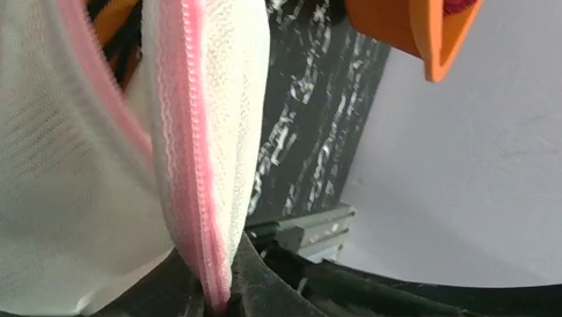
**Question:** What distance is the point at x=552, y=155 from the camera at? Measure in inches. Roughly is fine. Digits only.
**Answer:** 27

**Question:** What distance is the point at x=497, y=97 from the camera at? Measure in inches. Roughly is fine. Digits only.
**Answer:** 28

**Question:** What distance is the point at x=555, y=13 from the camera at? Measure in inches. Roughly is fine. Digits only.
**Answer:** 27

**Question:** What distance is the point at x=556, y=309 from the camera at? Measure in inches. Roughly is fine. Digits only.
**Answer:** 9

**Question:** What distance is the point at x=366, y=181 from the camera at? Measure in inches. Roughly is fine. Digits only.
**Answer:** 31

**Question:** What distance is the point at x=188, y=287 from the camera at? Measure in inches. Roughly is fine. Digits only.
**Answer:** 4

